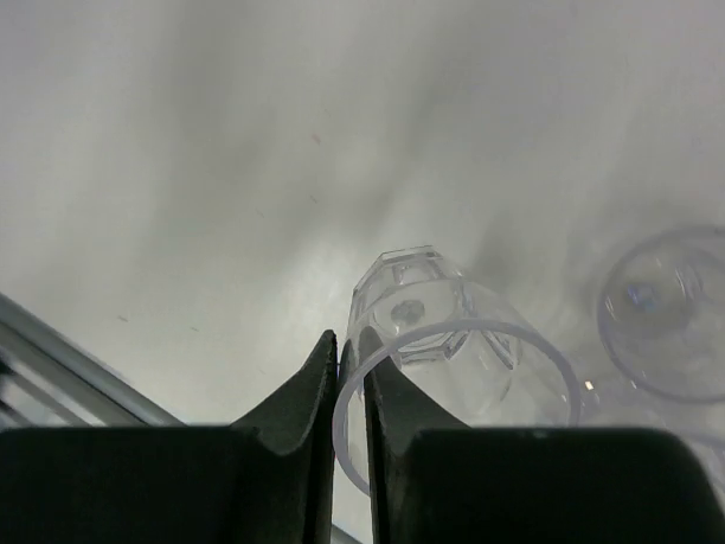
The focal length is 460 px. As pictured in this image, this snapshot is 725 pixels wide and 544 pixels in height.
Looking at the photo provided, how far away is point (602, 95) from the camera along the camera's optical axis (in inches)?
8.91

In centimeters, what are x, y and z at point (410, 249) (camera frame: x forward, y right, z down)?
(25.9, 2.7, -1.3)

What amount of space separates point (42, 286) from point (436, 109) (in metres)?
0.309

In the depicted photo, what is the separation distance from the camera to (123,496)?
0.031 meters

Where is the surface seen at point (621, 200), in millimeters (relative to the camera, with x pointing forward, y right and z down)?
(228, 127, -35)

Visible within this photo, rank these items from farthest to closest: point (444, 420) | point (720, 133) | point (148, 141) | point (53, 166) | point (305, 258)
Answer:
point (53, 166)
point (148, 141)
point (305, 258)
point (720, 133)
point (444, 420)

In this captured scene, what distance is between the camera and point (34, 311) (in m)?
0.344

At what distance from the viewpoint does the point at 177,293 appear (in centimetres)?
30.6

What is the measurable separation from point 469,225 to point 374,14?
12.7cm

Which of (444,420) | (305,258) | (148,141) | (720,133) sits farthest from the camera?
(148,141)

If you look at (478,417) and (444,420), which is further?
(478,417)

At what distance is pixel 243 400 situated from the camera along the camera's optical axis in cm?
29.9

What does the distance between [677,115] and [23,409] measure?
1.552ft

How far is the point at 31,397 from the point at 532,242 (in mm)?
380

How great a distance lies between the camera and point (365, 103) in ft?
0.851

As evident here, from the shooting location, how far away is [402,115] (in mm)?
254

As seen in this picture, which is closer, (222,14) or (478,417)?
(478,417)

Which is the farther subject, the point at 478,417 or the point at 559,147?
the point at 478,417

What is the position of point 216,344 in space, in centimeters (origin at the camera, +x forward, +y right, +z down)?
(30.0, -9.6, 4.7)

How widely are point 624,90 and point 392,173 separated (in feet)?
0.393

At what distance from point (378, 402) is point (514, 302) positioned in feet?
0.576

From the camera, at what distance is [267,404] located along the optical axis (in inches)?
3.41

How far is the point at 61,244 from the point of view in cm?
33.0
